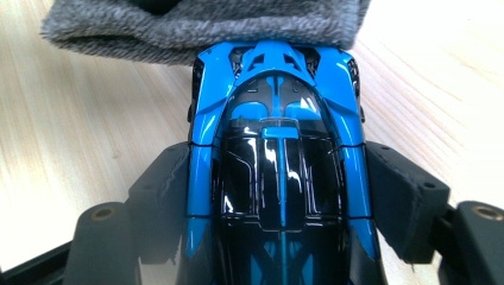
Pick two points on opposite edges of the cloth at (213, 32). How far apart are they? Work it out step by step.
Actual span ≈ 13.5 cm
Edges: (41, 32), (357, 32)
Span in pixels = 357 - 41 = 316 px
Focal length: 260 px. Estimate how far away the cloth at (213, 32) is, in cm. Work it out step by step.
Depth = focal length × actual span / span in pixels = 260 × 13.5 / 316 = 11.1 cm
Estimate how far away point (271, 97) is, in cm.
8.6
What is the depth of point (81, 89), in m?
0.197
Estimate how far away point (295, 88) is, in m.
0.088
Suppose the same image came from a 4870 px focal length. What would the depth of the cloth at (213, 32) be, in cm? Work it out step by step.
Depth = focal length × actual span / span in pixels = 4870 × 13.5 / 316 = 208.1 cm
